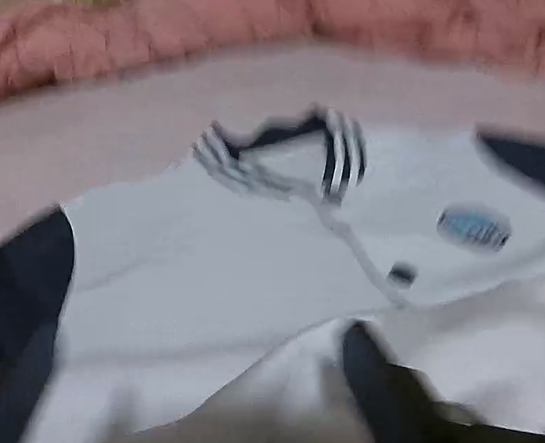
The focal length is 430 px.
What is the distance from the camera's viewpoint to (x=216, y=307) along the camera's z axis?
0.808 ft

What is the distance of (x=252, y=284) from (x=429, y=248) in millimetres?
126

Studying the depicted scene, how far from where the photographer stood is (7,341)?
216 millimetres

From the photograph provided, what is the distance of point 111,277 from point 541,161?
430 millimetres

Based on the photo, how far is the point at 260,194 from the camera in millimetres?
362

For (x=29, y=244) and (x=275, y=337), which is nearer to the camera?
(x=275, y=337)

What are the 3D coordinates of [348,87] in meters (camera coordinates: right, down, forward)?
(0.119, -0.200, 0.623)

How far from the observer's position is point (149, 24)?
79.4cm

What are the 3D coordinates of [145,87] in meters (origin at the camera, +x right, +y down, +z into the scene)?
(-0.215, -0.232, 0.694)

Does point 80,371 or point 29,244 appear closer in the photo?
point 80,371

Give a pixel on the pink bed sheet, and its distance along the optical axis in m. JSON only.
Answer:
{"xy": [56, 133], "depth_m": 0.545}

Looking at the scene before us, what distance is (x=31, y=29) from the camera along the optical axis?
743mm

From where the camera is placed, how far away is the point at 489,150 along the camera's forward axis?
0.425 metres

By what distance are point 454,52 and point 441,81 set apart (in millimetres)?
159

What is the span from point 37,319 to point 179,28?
28.97 inches

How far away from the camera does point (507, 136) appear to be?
1.455ft

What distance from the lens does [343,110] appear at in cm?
53.8

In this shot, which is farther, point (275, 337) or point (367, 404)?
point (275, 337)
